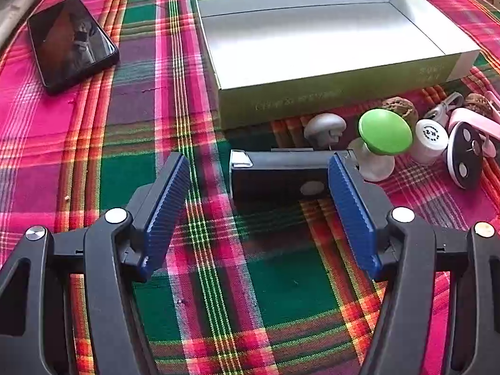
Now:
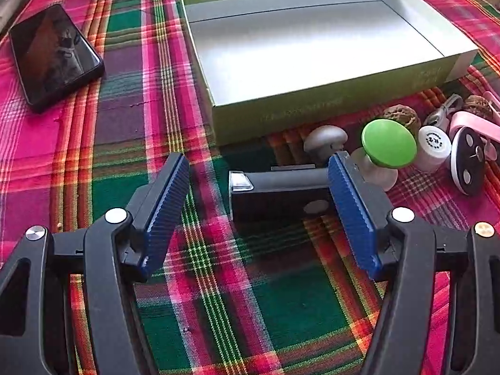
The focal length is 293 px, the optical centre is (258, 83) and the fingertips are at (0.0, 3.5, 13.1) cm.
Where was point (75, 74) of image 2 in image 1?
[90, 62]
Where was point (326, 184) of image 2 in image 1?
[322, 167]
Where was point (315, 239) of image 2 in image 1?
[310, 220]
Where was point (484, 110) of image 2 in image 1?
[483, 108]
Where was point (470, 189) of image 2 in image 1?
[466, 183]
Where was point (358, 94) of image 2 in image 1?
[359, 87]
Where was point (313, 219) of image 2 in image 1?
[310, 201]
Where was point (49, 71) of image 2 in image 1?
[65, 59]
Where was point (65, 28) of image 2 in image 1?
[81, 23]
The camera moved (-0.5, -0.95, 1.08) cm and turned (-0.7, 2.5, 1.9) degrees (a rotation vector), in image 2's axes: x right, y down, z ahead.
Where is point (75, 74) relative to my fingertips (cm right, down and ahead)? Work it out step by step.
In image 1: (90, 62)
Lens distortion: too large to triangulate
Estimated depth ~ 20.3 cm
Right of the camera ~ -14.7 cm
Down from the camera ~ -0.7 cm
Offset = (right, down, depth) - fingertips = (-14.7, -0.7, 20.3) - (0.0, 3.5, 13.1) = (-14.7, -4.2, 7.2) cm
Between the fingers? no
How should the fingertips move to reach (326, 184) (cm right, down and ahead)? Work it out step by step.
In image 1: (322, 167)
Lens distortion: too large to triangulate
Estimated depth ~ 12.9 cm
Right of the camera ~ 3.2 cm
Down from the camera ~ 4.7 cm
Offset = (right, down, depth) - fingertips = (3.2, 4.7, 12.9) - (0.0, 3.5, 13.1) = (3.2, 1.2, -0.2) cm
Between the fingers? maybe
